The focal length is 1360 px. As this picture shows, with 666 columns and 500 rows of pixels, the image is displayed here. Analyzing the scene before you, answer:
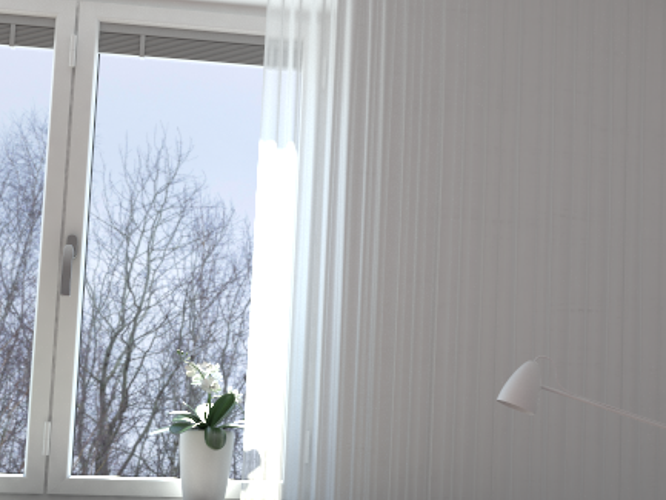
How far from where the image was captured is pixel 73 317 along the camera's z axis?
13.3 feet

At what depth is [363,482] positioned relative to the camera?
3734 mm

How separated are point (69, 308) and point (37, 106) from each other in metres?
0.61

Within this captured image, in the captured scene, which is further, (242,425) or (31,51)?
(31,51)

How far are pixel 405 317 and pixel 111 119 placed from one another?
1097mm

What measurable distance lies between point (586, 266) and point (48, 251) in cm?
156

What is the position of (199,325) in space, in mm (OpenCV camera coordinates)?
(-391, 225, 4116)

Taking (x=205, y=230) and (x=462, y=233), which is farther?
(x=205, y=230)

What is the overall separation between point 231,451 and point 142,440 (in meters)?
0.31

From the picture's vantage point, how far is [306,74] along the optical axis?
3897mm

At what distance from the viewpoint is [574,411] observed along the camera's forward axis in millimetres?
3807

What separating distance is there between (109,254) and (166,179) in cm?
28

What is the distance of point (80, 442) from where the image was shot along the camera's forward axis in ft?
13.3

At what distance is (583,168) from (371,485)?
109 centimetres

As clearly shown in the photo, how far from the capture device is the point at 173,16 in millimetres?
4218

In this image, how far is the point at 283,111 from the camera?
3.88 m

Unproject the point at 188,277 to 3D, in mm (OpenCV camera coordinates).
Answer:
(-423, 84, 4138)

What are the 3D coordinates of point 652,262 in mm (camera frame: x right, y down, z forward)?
(924, 34, 3879)

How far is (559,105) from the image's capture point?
3.95 meters

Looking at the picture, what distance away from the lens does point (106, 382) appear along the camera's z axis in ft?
13.4

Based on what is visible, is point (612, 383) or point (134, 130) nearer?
point (612, 383)
